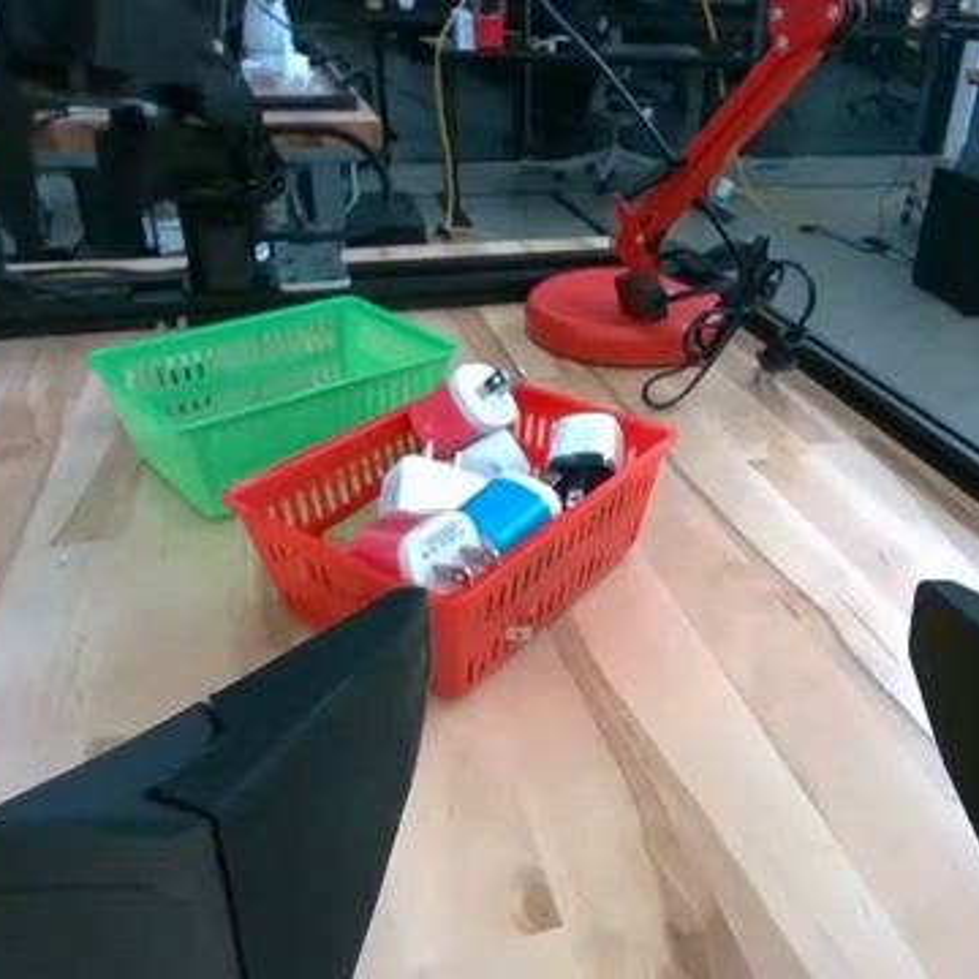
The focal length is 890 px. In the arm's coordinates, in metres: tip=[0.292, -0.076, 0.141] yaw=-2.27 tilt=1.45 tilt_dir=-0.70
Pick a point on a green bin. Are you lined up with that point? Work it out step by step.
Green bin: at (199, 382)
Spot straight below the gripper: below the image
Offset right in the image ≈ -0.231 m
Offset up in the image ≈ 0.357 m
Image right, in the arm's axes = (cos(yaw), sin(yaw)) = (cos(-2.27), sin(-2.27)) = (-0.644, -0.765)
Image up, in the arm's axes = (-sin(yaw), cos(yaw)) = (0.765, -0.644)
Move = offset right * image right + offset up * image up = -0.231 * (-0.644, -0.765) + 0.357 * (0.765, -0.644) = (0.422, -0.053) m
Target = tip + move = (0.292, -0.076) + (0.422, -0.053) = (0.714, -0.129) m
Length of the move = sqrt(0.422^2 + (-0.053)^2) = 0.425 m
Lined up (within 0.02 m)? 0.425 >= 0.02, so no
